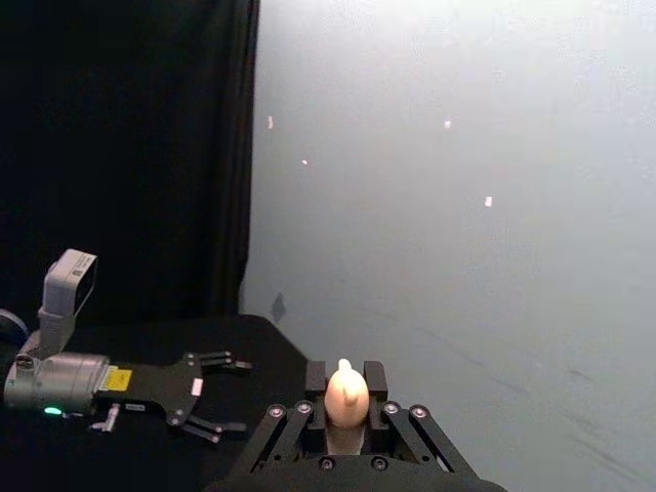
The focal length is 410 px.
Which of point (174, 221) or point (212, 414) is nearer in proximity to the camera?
point (212, 414)

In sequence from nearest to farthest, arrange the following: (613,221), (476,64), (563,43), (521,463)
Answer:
(613,221), (563,43), (521,463), (476,64)

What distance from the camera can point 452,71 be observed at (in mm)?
486

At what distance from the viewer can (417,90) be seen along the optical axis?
1.762ft

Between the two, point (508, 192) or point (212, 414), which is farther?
point (212, 414)

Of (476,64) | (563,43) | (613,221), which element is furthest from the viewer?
(476,64)

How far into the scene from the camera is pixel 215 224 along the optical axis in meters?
1.018

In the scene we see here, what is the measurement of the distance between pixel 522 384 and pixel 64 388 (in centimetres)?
45.1

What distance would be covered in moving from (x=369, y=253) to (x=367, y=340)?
0.137 meters

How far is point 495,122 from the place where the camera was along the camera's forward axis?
0.438 metres

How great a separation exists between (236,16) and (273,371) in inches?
32.05

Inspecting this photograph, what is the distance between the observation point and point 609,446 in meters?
0.347

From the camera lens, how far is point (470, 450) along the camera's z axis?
46.7 centimetres

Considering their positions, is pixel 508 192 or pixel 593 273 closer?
pixel 593 273

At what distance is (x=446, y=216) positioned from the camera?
1.635 ft

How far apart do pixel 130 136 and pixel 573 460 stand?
94.7 cm

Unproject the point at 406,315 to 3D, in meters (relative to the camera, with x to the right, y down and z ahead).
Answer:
(0.112, 0.096, 0.560)

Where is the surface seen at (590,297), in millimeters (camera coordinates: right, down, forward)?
(237, 46, 358)

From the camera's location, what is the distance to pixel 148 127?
902mm

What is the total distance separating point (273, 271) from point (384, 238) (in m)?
0.398

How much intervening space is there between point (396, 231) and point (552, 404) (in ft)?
0.930

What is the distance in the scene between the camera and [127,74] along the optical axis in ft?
2.815

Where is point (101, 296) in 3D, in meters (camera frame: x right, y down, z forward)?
(-0.515, 0.116, 0.924)
